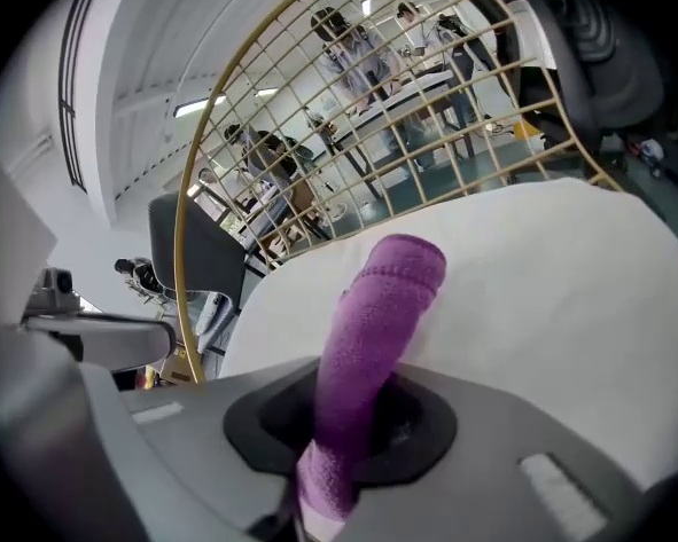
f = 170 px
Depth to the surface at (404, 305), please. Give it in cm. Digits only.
6.9

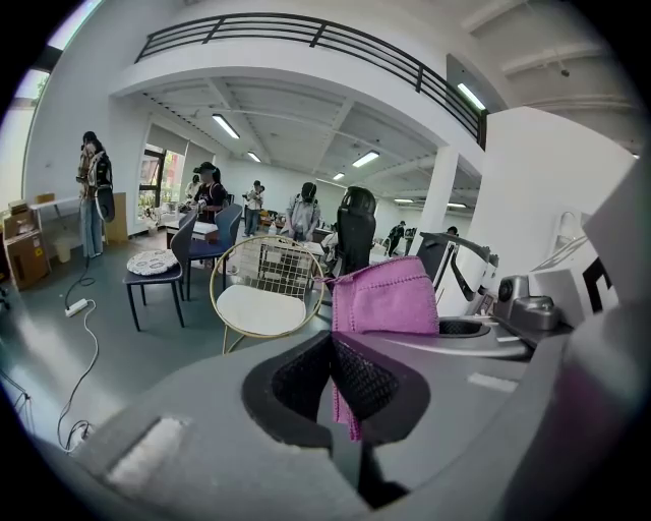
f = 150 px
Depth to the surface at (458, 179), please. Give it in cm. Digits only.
262.6

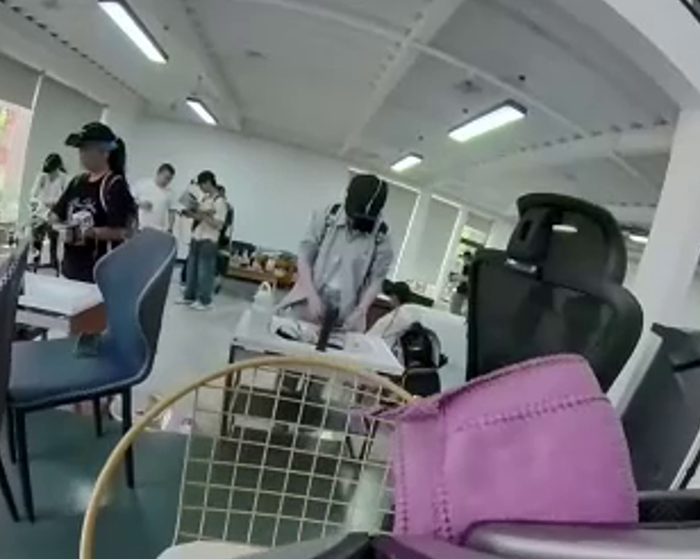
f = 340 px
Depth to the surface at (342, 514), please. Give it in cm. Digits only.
105.8

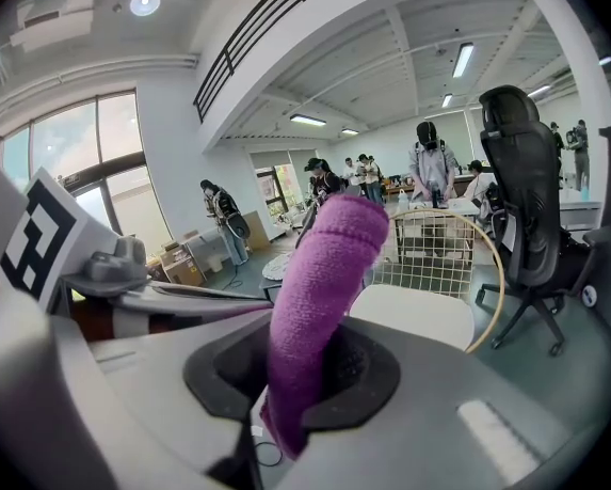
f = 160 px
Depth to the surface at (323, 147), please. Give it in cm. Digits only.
538.8

